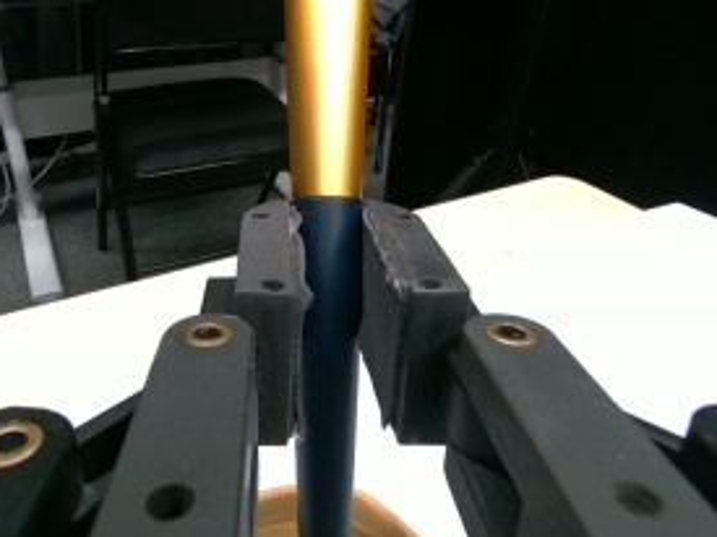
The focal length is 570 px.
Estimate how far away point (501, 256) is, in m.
0.364
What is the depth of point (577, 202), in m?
0.472
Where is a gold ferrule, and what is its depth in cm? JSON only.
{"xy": [340, 71], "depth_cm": 8.7}
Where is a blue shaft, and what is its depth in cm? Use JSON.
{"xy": [329, 215], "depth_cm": 9.2}
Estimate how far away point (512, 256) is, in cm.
36.4
